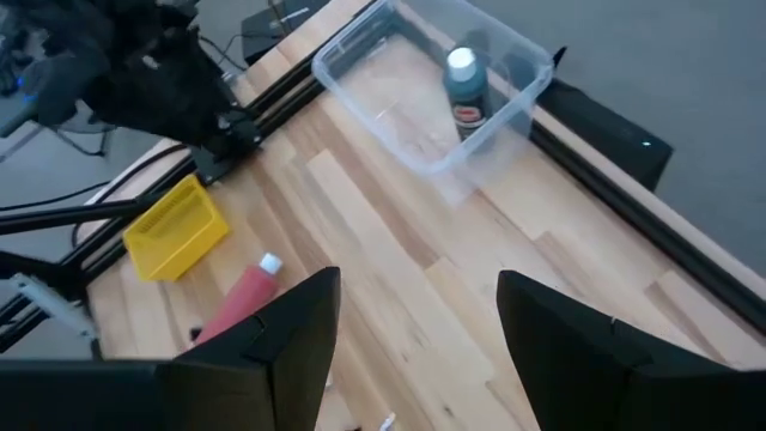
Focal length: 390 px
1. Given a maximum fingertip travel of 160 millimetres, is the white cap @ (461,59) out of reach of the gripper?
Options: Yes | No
Yes
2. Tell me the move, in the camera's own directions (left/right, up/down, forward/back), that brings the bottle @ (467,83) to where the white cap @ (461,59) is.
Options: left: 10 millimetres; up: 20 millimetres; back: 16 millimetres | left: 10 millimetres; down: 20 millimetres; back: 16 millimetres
left: 10 millimetres; up: 20 millimetres; back: 16 millimetres
